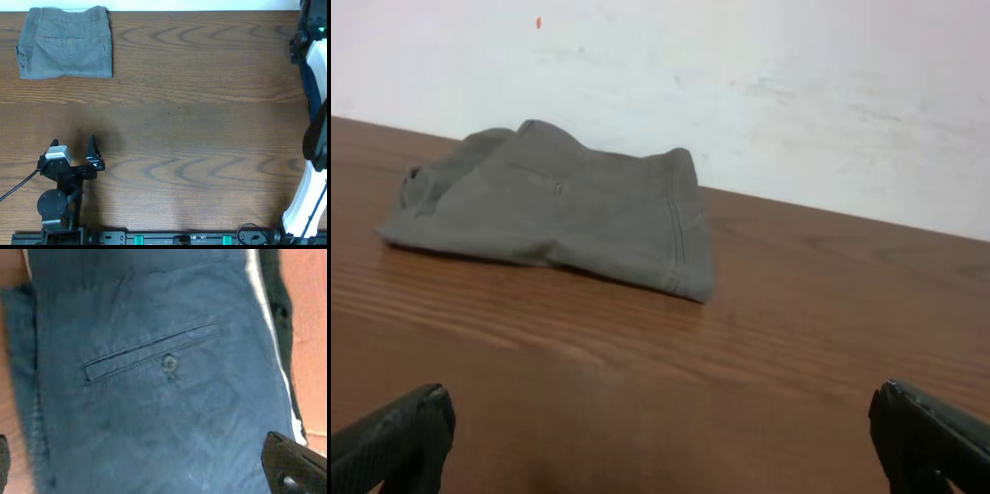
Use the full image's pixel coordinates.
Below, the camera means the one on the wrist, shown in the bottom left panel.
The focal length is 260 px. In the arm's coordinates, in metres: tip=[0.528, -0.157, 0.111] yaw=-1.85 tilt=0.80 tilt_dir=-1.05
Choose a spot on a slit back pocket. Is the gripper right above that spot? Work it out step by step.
Slit back pocket: at (148, 350)
Spot straight below the gripper: (42, 422)
Error right in the picture ≈ 0.076 m
Error up in the picture ≈ 0.056 m
Picture right, in the arm's axes = (cos(yaw), sin(yaw)) = (cos(-1.85), sin(-1.85)) = (-0.276, -0.961)
Picture up, in the arm's axes = (-sin(yaw), cos(yaw)) = (0.961, -0.276)
Move = error right × picture right + error up × picture up = 0.076 × (-0.276, -0.961) + 0.056 × (0.961, -0.276) = (0.033, -0.088) m
Goal = tip + move = (0.528, -0.157) + (0.033, -0.088) = (0.561, -0.245) m
Distance to move = √(0.033² + (-0.088)²) = 0.094 m
Lined up (within 0.02 m)? 0.094 ≥ 0.02, so no
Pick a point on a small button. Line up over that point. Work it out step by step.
Small button: at (169, 363)
Spot straight below the gripper: (42, 422)
Error right in the picture ≈ 0.099 m
Error up in the picture ≈ 0.046 m
Picture right, in the arm's axes = (cos(yaw), sin(yaw)) = (cos(-1.85), sin(-1.85)) = (-0.276, -0.961)
Picture up, in the arm's axes = (-sin(yaw), cos(yaw)) = (0.961, -0.276)
Move = error right × picture right + error up × picture up = 0.099 × (-0.276, -0.961) + 0.046 × (0.961, -0.276) = (0.017, -0.108) m
Goal = tip + move = (0.528, -0.157) + (0.017, -0.108) = (0.545, -0.265) m
Distance to move = √(0.017² + (-0.108)²) = 0.109 m
Already lined up (within 0.02 m)? 0.109 ≥ 0.02, so no
